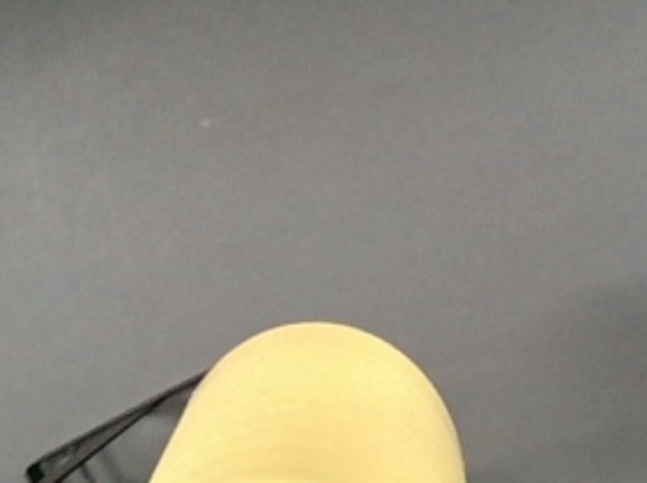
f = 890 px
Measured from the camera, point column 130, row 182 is 39.8cm away.
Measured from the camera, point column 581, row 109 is 36.5cm away.
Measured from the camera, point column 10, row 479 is 42.0cm away.
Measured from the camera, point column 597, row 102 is 36.4cm away.
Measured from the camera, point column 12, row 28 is 40.1cm away.
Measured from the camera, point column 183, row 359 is 40.2cm away.
